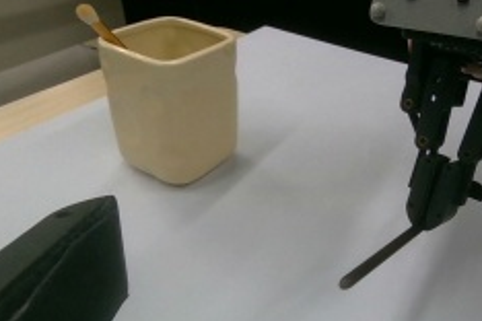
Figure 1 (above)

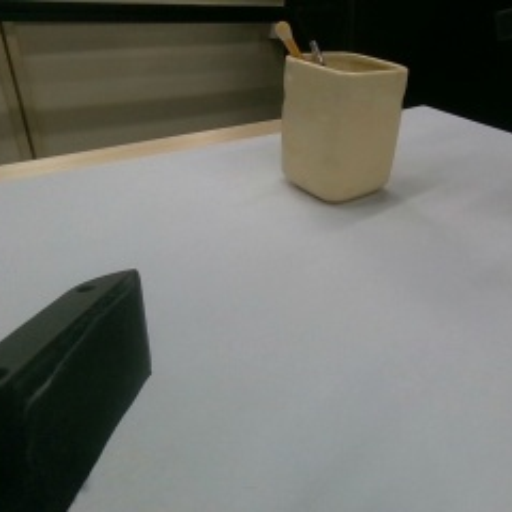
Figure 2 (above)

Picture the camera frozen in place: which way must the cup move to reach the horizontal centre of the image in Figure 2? left
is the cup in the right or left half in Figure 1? left
